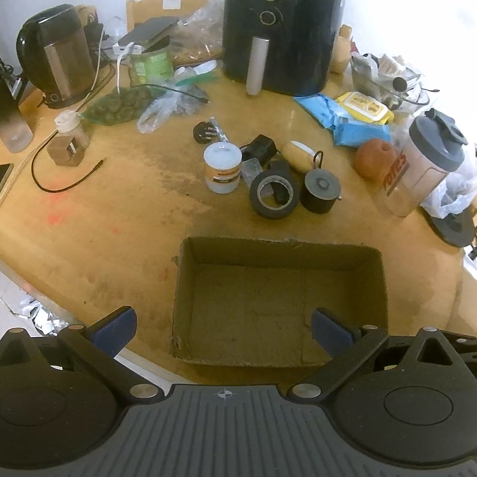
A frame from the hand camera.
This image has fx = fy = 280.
Judging from the image, how far is the white lid at (67, 121) from the tape roll at (266, 177)? Tell me briefly.
About 36.5 centimeters, straight-line.
Hey, how wide's the white-lidded jar at (221, 156)? Answer in a sentence.
My estimate is 4.9 centimeters.
Compute the real length of the white-lidded jar at (221, 156). Answer in a sentence.
It's about 7.8 centimeters long.
5 centimeters: is the tape roll at (266, 177) wider than that?
Yes.
Estimate the true distance between the cardboard box at (246, 297) and the white-lidded jar at (221, 156). Tell me briefly.
Close to 19.7 centimeters.
